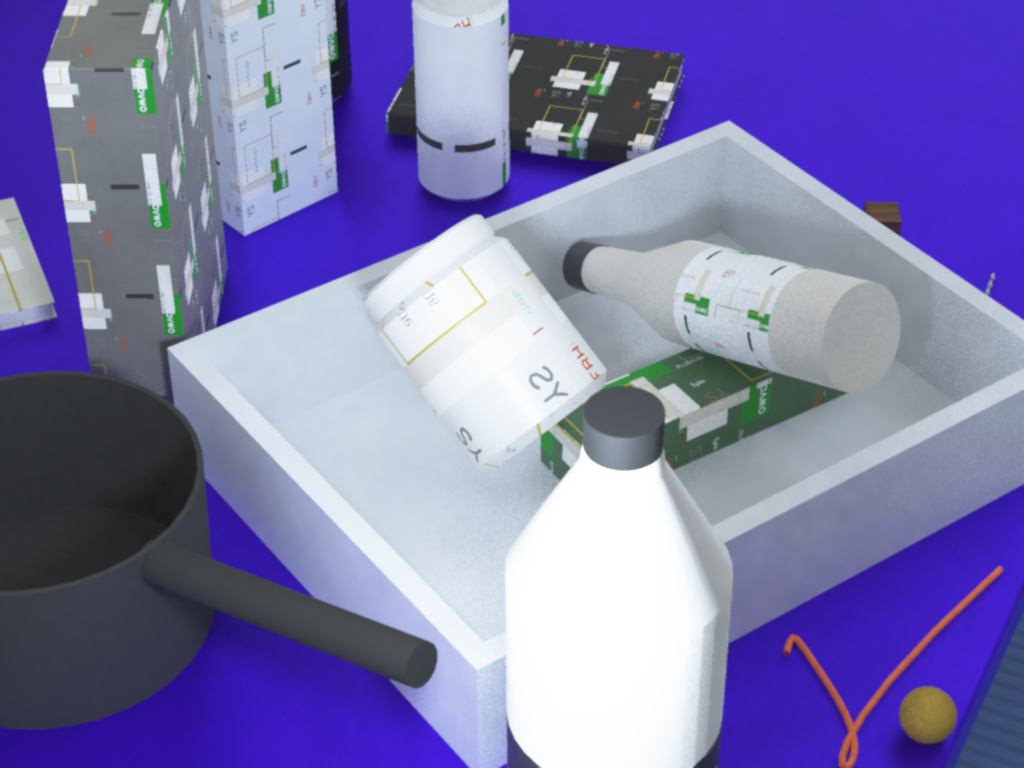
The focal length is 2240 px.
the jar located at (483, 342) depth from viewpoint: 1.2 m
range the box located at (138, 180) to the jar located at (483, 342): 0.2 m
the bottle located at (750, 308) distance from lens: 1.2 m
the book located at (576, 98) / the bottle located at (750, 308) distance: 0.4 m
